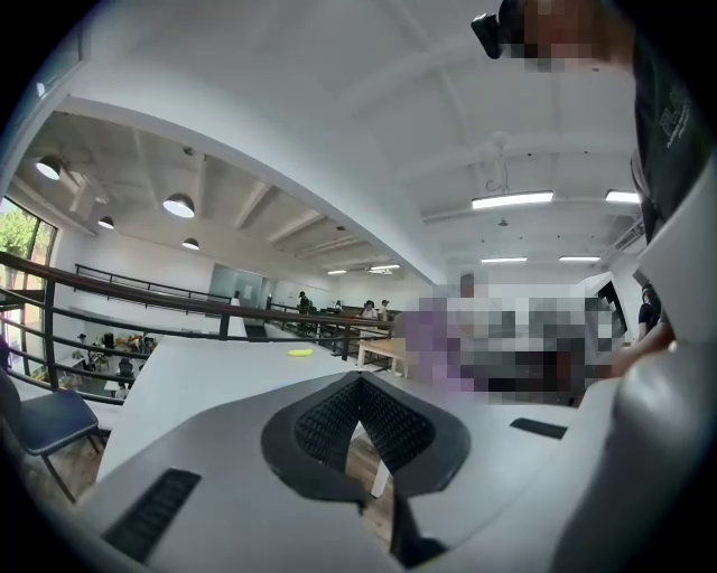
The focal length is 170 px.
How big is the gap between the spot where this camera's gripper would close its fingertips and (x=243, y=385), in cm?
63.9

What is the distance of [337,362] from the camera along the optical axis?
101.2cm

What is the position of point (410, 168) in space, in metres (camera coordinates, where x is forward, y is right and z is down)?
(2.576, 0.944, -2.174)

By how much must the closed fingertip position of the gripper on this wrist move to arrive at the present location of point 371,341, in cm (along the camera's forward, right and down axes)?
(187.2, 15.7, 57.4)

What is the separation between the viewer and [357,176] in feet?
6.85

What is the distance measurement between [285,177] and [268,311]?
3.945 feet

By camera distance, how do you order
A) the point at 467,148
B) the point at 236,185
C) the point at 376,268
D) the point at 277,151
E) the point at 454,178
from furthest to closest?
the point at 376,268
the point at 236,185
the point at 454,178
the point at 467,148
the point at 277,151

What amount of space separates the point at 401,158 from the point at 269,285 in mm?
6515

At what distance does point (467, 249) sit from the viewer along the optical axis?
480.2 centimetres

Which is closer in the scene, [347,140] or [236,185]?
[347,140]

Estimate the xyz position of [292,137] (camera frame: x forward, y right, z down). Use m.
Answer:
(1.319, -0.659, -1.564)

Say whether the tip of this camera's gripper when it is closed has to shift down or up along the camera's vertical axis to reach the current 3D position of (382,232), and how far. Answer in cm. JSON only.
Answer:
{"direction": "up", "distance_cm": 92.9}

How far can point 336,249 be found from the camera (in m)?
6.29

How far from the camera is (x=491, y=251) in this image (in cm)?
456.8

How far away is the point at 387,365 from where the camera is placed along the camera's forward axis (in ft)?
9.74

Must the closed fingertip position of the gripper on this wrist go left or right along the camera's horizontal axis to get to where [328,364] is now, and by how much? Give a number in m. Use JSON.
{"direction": "left", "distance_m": 0.177}

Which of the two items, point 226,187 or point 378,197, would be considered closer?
point 378,197

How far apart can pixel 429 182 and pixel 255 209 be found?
188.30 inches

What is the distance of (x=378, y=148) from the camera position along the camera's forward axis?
2326mm

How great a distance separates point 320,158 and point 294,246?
5.50 meters

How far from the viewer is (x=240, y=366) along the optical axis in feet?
2.11

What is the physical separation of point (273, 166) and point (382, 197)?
181.2 centimetres

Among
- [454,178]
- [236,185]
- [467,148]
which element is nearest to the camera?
[467,148]

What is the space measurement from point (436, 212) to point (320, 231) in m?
3.48

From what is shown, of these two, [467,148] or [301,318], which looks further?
[467,148]

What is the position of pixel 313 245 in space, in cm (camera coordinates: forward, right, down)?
(643.5, -175.0, -174.4)

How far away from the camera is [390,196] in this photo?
2.73 m
